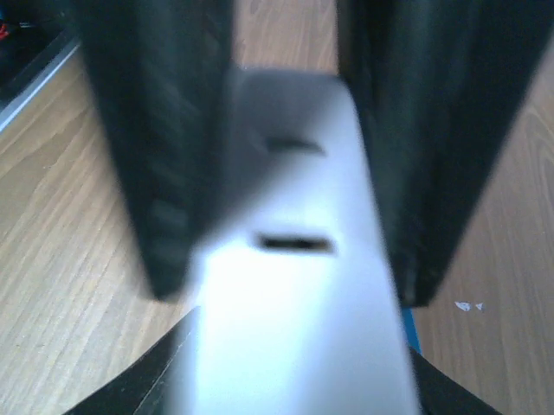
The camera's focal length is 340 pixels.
[INFO] pixel (431, 353) camera depth (cm): 18
[INFO] pixel (505, 294) depth value (cm): 21
[INFO] camera range to pixel (42, 350) (cm): 16
[INFO] nearest pick (pixel (119, 262), pixel (167, 379)): pixel (167, 379)
[INFO] pixel (512, 172) depth value (cm): 26
[INFO] depth to pixel (9, 225) (cm): 20
